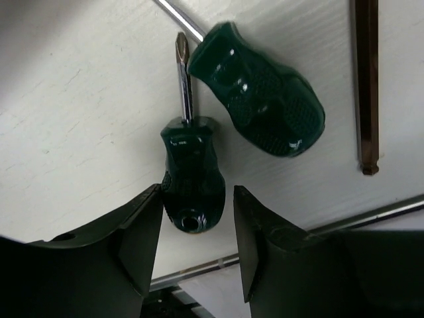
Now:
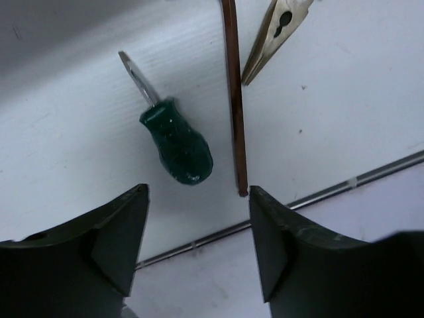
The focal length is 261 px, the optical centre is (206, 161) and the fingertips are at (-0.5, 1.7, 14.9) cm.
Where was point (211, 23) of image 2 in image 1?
out of view
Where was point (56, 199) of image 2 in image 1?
[110, 183]
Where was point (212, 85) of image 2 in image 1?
out of view
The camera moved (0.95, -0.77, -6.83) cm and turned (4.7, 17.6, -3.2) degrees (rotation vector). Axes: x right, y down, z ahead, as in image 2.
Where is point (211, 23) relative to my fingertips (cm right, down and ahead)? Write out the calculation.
In image 1: out of view, so can't triangulate
Depth by eye ≈ 16.2 cm
Right of the camera = (x - centre x) × depth / focal length = (211 - 206) × 16.2 / 261 = 0.3 cm
Down from the camera = (y - centre y) × depth / focal length = (23 - 161) × 16.2 / 261 = -8.6 cm
From the fingertips = (right, down, depth) - fingertips = (0.3, -8.6, 16.2) - (-0.5, 1.7, 14.9) = (0.8, -10.3, 1.3) cm
Would closing now pinch that exact spot? no
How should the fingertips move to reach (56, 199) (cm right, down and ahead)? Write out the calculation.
In image 1: (110, 183)
Lens distortion: small
With the camera's turn undone = (110, 183) rotated by (-4.7, -17.6, 3.2) degrees = (0, 202)
Parallax in x = 0 - 56 = -56 px
Pixels from centre = 0 - 206 = -206 px
Depth = (focal length × move right - pixels from centre × move ahead) / parallax = (261 × 0.95 - (-206) × (-6.83)) / (-56) = (247.95 - 1406.98) / (-56) = -1159.03 / (-56) = 20.7 cm
Right of the camera ≈ -12.1 cm
Down from the camera ≈ 3.0 cm
From the fingertips = (right, down, depth) - fingertips = (-12.1, 3.0, 20.7) - (-0.5, 1.7, 14.9) = (-11.6, 1.3, 5.8) cm
Would closing now pinch that exact spot? no
